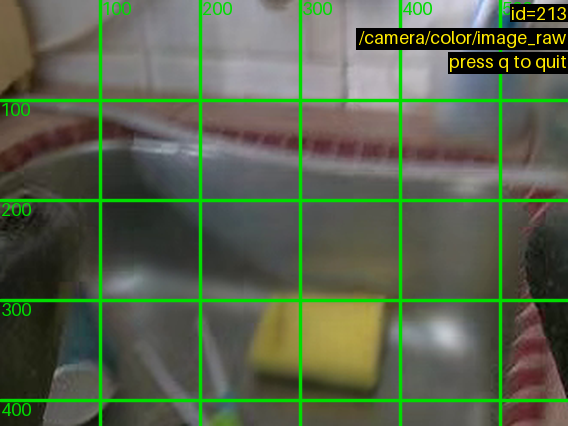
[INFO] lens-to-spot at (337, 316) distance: 52.8 cm
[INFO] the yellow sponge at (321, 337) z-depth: 51.8 cm
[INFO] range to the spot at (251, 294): 57.9 cm
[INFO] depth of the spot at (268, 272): 56.8 cm
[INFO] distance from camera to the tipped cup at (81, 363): 46.7 cm
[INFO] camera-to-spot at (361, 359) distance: 50.1 cm
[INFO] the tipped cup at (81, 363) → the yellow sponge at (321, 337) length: 17.4 cm
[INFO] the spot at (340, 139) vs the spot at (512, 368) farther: the spot at (340, 139)
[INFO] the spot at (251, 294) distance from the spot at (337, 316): 8.5 cm
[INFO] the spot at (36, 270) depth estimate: 8.2 cm
